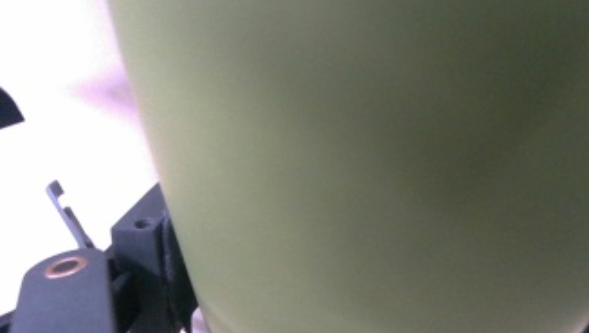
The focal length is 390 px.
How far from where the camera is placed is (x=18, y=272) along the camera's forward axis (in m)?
0.287

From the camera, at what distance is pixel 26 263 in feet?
0.962

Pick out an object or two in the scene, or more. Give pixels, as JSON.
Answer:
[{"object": "green wall", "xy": [416, 139]}]

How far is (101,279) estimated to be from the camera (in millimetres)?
66

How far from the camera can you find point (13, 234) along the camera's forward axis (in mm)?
314

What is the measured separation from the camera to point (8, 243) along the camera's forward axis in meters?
0.308

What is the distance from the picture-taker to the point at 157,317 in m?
0.078

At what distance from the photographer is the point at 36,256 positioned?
11.70 inches
